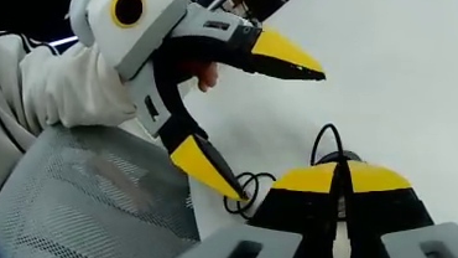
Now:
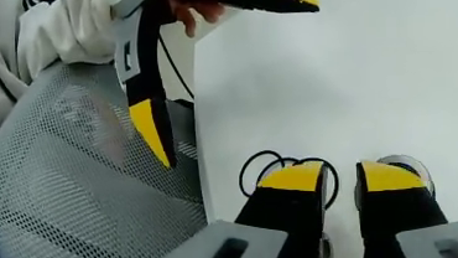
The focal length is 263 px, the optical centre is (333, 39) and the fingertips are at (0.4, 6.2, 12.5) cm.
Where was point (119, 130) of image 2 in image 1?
[127, 182]
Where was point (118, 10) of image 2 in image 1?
[122, 72]
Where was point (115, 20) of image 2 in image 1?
[124, 82]
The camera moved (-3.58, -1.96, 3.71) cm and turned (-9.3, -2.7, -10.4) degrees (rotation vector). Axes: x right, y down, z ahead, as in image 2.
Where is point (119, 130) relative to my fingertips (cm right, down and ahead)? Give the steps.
Match in image 1: (127, 182)
Lens distortion: too large to triangulate
Depth ≈ 19.8 cm
Right of the camera ≈ -22.8 cm
Down from the camera ≈ 9.7 cm
Offset = (right, down, depth) - fingertips = (-22.8, 9.7, 19.8) - (0.4, 6.2, 12.5) = (-23.2, 3.5, 7.3) cm
Would closing now pinch that exact spot? no
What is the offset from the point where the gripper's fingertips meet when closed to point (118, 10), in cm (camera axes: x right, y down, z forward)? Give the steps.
Match in image 1: (122, 72)
Lens distortion: too large to triangulate
Depth ≈ 16.0 cm
Right of the camera ≈ -17.5 cm
Down from the camera ≈ -2.4 cm
Offset = (right, down, depth) - fingertips = (-17.5, -2.4, 16.0) - (0.4, 6.2, 12.5) = (-17.9, -8.6, 3.5) cm
Would closing now pinch that exact spot? no
